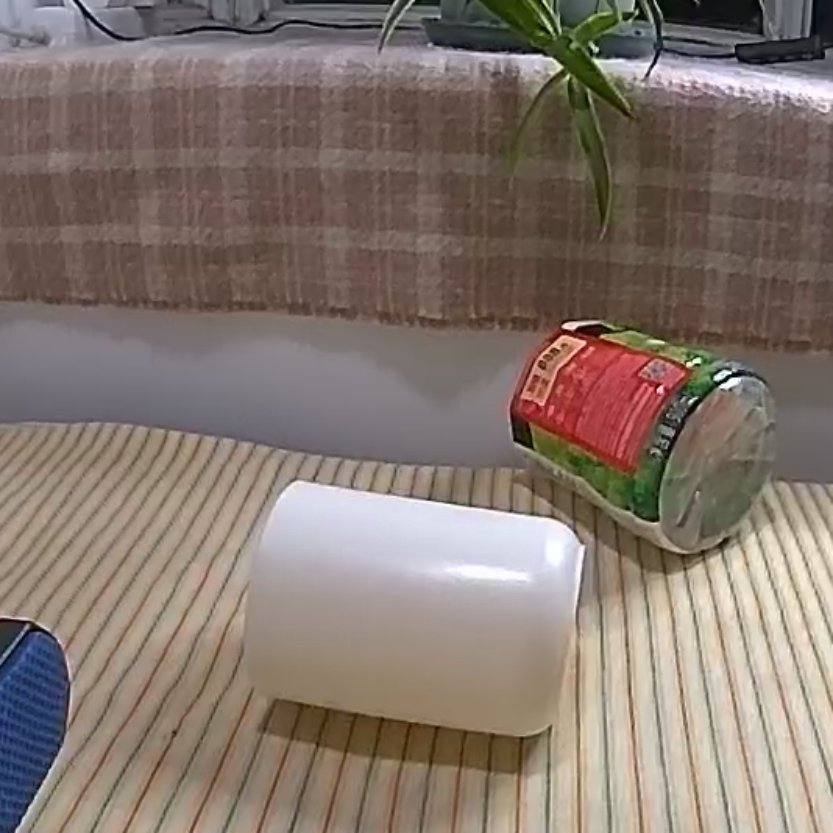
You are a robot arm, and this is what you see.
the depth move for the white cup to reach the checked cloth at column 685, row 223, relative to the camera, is farther
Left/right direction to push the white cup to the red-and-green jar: right.
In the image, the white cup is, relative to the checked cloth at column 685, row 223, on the left.
